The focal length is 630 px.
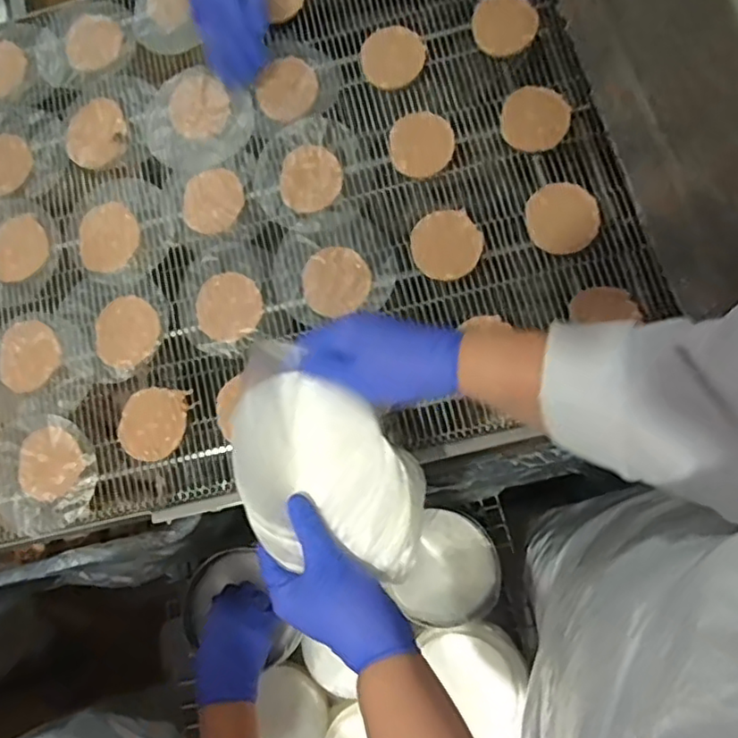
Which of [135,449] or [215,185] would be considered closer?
[135,449]

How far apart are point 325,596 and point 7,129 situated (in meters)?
0.626

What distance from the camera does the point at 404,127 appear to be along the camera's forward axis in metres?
0.667

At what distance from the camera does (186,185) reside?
2.174ft

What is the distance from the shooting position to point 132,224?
0.656 metres

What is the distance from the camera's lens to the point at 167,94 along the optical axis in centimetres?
69.1

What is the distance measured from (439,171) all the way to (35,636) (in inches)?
51.29

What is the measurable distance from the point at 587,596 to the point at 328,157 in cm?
47.8

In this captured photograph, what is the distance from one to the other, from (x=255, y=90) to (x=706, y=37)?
429 millimetres

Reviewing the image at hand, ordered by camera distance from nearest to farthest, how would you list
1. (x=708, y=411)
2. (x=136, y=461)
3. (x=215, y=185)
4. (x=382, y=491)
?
(x=708, y=411) < (x=382, y=491) < (x=136, y=461) < (x=215, y=185)

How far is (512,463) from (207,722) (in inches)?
16.97

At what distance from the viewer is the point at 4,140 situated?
2.242 ft

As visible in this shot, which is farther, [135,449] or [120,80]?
[120,80]

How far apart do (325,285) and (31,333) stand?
31.1 centimetres

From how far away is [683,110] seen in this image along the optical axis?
493mm

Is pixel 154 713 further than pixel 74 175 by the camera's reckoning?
Yes

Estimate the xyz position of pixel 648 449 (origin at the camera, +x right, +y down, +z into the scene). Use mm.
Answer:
(171, 51, 403)

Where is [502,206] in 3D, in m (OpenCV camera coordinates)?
(0.129, -0.159, 0.642)

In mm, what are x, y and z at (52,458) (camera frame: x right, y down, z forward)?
(-316, 90, 594)

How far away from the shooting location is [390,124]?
0.673 metres

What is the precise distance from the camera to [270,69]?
2.262 feet

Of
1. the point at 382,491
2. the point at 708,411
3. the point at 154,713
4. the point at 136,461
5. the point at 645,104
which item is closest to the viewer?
the point at 708,411

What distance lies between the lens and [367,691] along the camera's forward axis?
15.81 inches
